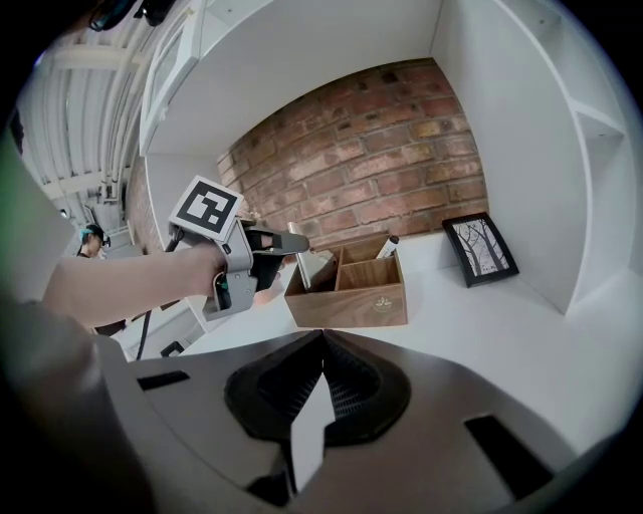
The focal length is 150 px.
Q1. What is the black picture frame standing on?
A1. A white surface

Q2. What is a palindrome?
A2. A palindrome is a word or phrase that reads the same forwards and backwards.

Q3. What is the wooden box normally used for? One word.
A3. Storage

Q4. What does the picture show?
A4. A wide-angle view from a gripper shows a hand holding another gripper with a square marker beside a wooden organizer on a white surface, with a brick wall behind.

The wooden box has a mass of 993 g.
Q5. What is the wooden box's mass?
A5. The wooden box has a mass of 993 g.

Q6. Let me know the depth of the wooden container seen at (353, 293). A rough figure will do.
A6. 21 centimetres

